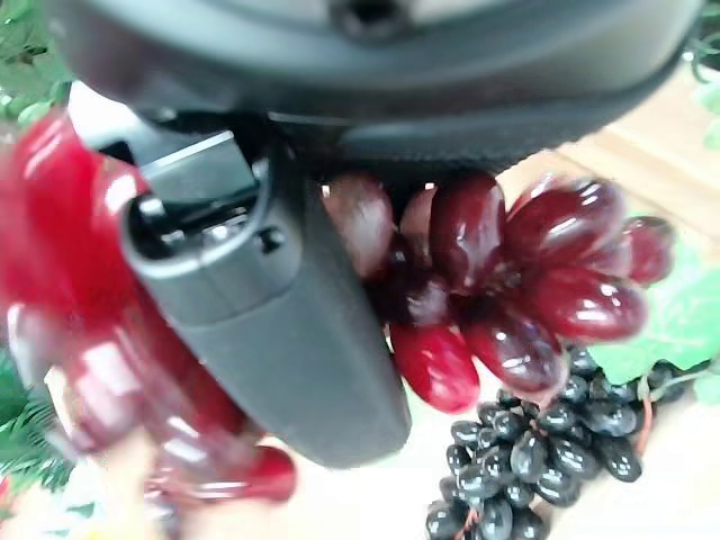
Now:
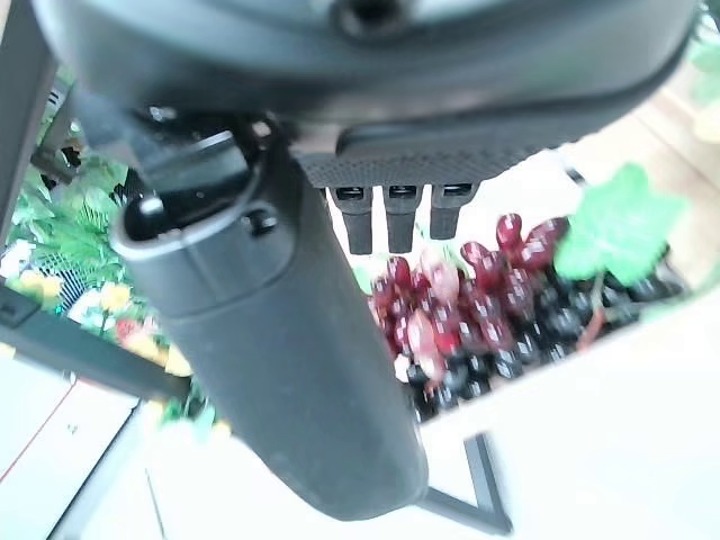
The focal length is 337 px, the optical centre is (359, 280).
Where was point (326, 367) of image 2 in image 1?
moved
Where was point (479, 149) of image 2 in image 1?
on the gripper
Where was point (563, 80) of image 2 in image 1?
on the gripper
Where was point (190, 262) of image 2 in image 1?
moved
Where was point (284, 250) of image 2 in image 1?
moved
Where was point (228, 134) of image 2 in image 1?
on the gripper
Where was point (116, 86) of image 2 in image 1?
on the gripper
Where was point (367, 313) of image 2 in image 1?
moved
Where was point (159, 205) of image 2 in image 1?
on the gripper
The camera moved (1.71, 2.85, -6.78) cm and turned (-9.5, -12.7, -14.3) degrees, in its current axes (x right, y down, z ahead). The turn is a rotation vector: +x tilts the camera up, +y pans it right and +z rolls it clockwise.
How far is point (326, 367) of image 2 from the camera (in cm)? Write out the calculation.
In image 1: it moved, so can't triangulate
Depth by eye ≈ 6.7 cm
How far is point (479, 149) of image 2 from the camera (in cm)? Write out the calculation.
In image 1: it moves with the camera, so can't triangulate
Depth by eye ≈ 6.0 cm
